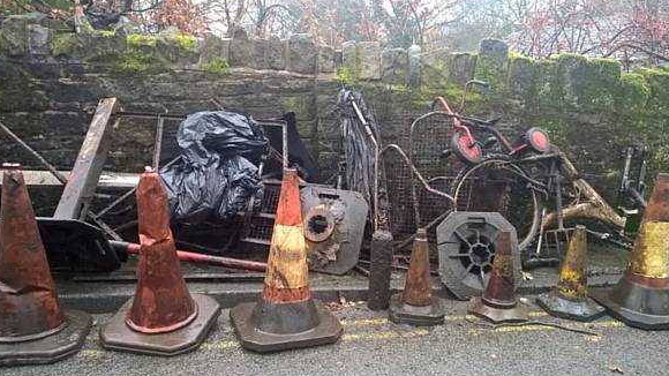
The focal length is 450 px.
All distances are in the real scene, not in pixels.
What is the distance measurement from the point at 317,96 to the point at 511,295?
3041mm

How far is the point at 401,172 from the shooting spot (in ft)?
16.8

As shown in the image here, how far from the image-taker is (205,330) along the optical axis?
3.16m

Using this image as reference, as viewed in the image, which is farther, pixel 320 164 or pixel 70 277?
pixel 320 164

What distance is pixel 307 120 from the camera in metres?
5.39

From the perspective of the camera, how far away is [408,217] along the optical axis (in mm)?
4943

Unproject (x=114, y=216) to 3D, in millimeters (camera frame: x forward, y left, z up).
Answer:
(4666, 2277, -293)

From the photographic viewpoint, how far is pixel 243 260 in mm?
4417

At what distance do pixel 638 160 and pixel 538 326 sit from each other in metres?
2.98

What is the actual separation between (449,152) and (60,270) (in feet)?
12.6

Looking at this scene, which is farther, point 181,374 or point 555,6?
point 555,6

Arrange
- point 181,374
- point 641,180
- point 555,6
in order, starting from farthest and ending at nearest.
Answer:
point 555,6 → point 641,180 → point 181,374

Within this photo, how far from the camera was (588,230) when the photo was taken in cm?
506

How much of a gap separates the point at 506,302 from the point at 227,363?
2261 mm

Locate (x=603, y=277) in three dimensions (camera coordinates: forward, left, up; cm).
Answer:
(457, -275, -91)

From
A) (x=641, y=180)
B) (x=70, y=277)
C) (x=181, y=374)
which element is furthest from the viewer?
(x=641, y=180)

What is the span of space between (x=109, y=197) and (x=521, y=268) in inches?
170

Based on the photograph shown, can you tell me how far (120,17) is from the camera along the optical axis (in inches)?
281

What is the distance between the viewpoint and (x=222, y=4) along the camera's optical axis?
15.9 meters

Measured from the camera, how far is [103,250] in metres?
3.56

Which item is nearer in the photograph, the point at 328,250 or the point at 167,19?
the point at 328,250

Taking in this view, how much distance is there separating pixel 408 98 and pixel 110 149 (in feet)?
11.3

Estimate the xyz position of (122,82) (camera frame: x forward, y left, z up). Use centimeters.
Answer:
(490, 230, 114)
